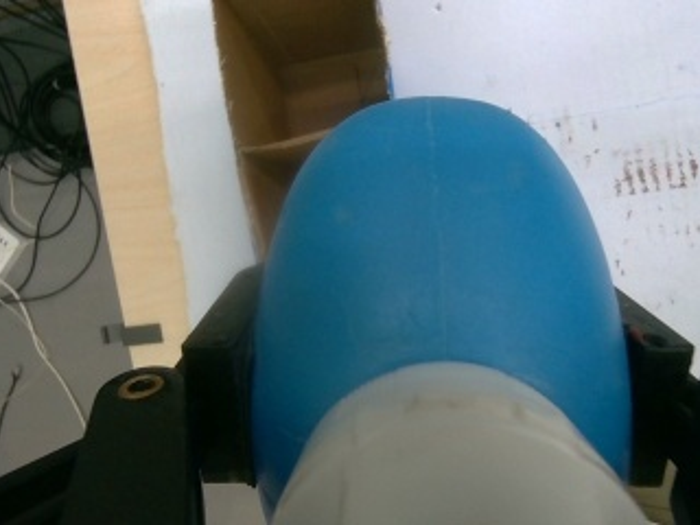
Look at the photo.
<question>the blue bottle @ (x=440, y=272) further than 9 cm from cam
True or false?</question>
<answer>False</answer>
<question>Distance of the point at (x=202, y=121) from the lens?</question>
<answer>It's about 45.6 cm away.</answer>
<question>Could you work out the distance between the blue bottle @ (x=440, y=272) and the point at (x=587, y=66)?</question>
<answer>My estimate is 42.7 cm.</answer>
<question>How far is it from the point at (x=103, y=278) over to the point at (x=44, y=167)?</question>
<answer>~29.5 cm</answer>
